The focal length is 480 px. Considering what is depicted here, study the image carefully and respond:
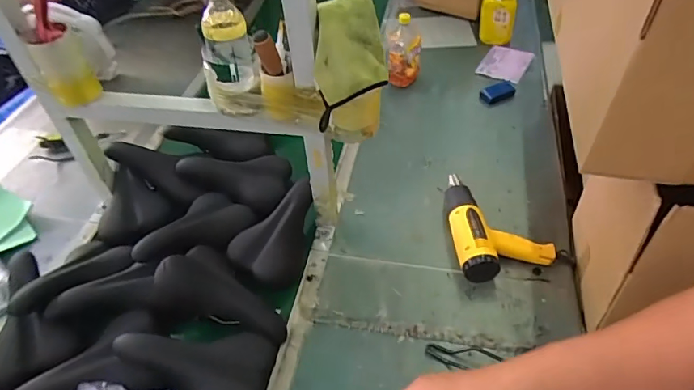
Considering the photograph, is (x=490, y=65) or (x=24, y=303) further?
(x=490, y=65)

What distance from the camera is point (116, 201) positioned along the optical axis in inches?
42.17

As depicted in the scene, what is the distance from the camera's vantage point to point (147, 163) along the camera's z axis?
113.1 centimetres

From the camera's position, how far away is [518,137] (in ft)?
4.049

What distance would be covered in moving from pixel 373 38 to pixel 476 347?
0.554 m

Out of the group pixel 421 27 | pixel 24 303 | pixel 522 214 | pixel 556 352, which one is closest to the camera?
pixel 556 352

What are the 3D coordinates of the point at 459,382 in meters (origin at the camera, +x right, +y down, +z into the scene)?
(0.116, 0.194, 0.493)

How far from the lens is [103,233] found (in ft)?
3.505

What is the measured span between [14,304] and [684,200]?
1.060 meters

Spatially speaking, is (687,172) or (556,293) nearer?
(687,172)

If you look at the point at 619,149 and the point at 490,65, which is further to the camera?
the point at 490,65

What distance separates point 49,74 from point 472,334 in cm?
89.9

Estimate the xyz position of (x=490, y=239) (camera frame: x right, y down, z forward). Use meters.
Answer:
(0.279, 0.086, 0.925)

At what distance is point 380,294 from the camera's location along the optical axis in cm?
92.6

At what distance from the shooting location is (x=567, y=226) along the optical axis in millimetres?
1058

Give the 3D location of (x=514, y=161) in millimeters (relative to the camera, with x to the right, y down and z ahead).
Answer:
(413, -83, 1175)

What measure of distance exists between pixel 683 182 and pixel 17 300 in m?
1.066

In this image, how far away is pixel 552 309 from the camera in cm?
88.4

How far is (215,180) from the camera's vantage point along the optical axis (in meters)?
1.075

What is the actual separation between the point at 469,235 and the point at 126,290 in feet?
2.182

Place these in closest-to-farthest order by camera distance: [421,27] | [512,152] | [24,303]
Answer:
[24,303] → [512,152] → [421,27]

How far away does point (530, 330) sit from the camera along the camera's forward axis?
854mm

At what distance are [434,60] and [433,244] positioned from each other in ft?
2.300
